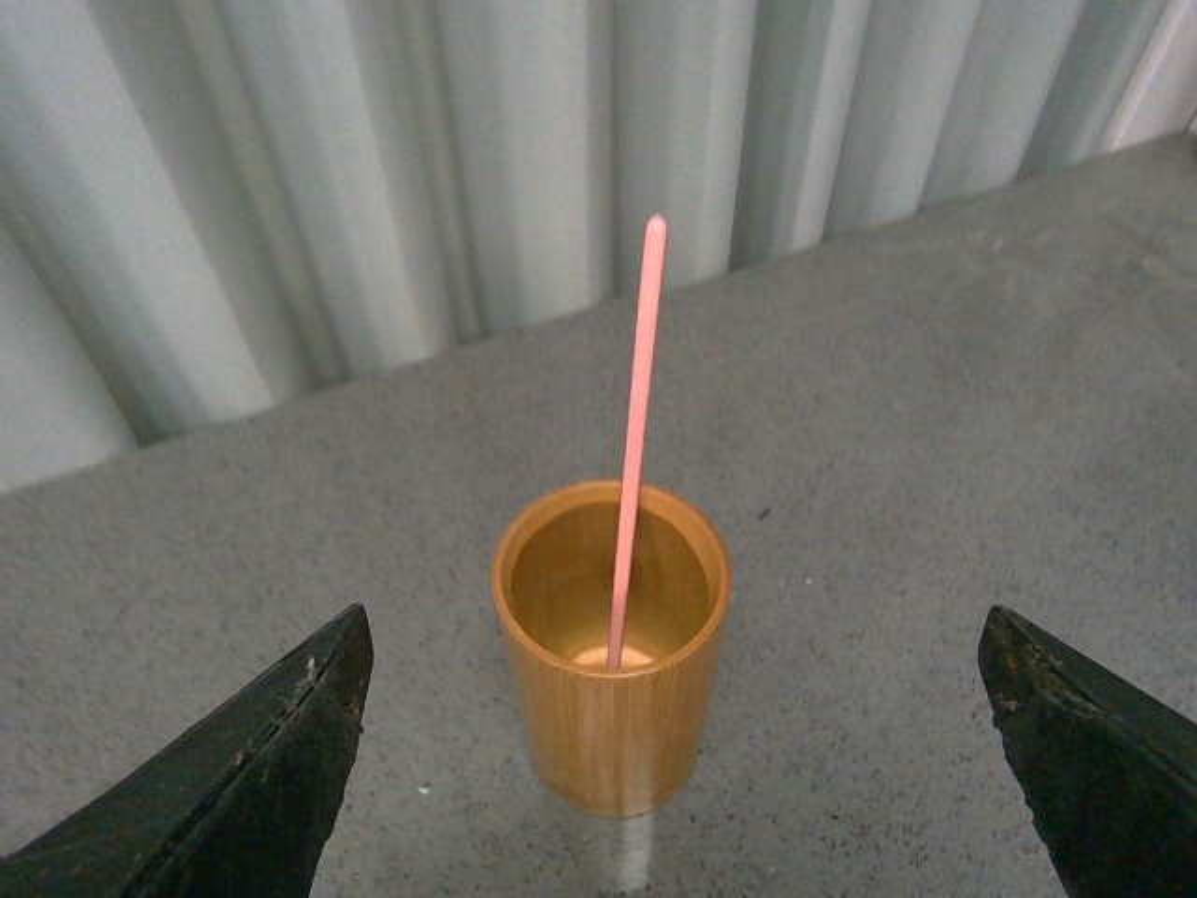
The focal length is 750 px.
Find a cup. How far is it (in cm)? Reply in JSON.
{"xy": [612, 730], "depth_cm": 25.2}
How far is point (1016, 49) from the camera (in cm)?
63.1
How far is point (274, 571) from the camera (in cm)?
41.0
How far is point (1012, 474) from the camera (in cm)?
45.8
